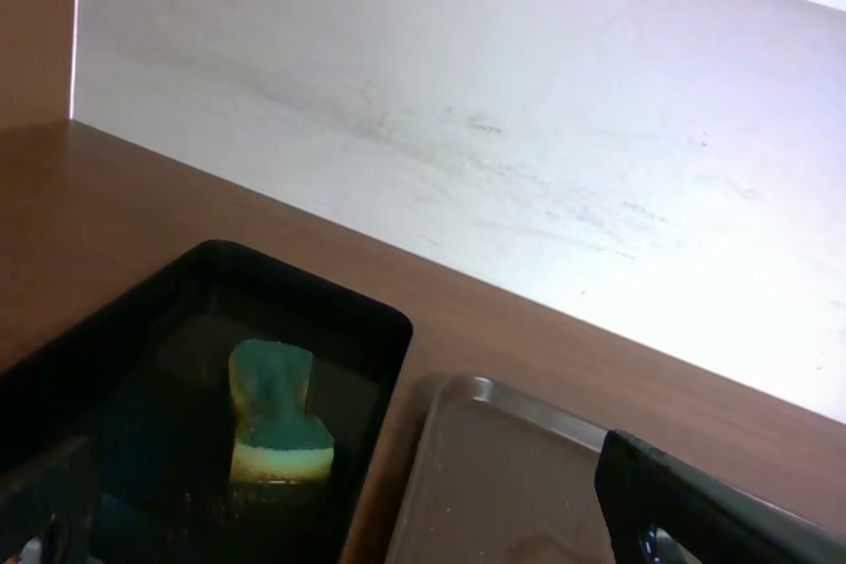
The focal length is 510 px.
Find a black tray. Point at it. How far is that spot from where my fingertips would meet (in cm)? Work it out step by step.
Where the fingertips would meet: at (347, 462), depth ≈ 9.5 cm
Black tray: at (122, 386), depth ≈ 31.6 cm
Ahead = object depth − fingertip depth = 31.6 − 9.5 = 22.1 cm
Right of the fingertips ≈ -14.2 cm
Down from the fingertips ≈ 3.1 cm
Straight-line distance = √(ahead² + right² + down²) = √(22.1² + (-14.2)² + 3.1²) = 26.5 cm
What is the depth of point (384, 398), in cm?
37.2
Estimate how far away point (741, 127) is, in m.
0.490
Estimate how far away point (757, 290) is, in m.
0.546
